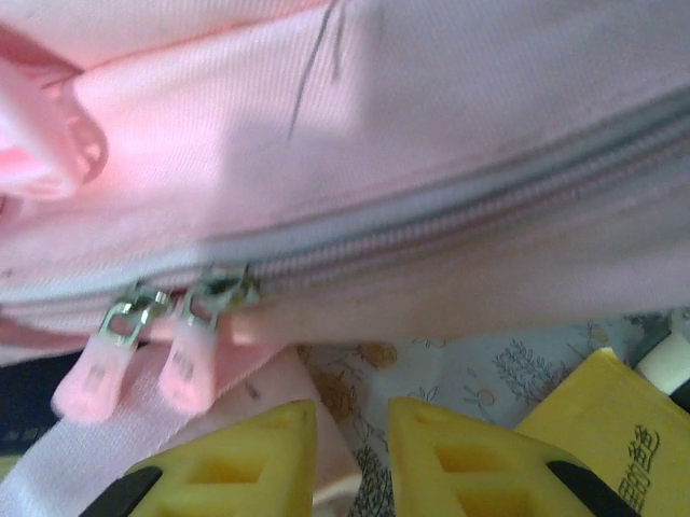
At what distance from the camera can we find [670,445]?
0.614ft

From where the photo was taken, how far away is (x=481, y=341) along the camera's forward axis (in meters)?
0.236

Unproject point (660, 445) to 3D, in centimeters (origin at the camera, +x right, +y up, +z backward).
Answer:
(14.0, -8.4, -18.7)

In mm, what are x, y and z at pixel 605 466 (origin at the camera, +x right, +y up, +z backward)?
(108, -88, -175)

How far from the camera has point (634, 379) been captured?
21.2 cm

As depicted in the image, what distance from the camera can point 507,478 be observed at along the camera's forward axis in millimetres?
59

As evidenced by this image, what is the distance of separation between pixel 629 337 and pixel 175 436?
10.23 inches

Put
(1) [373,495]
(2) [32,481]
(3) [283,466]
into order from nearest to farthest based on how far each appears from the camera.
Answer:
(3) [283,466] < (2) [32,481] < (1) [373,495]

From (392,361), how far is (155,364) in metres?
0.132

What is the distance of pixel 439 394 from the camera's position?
0.209 metres

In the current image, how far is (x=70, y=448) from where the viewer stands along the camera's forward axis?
10.2 centimetres

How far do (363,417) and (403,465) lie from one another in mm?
127

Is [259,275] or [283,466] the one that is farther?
[259,275]

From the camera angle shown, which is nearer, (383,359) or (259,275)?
(259,275)

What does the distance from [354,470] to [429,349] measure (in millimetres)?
127

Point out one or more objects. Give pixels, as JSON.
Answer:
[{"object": "closed grey zip", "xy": [431, 222]}]

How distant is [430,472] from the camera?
6.1cm

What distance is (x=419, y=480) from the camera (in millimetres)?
61
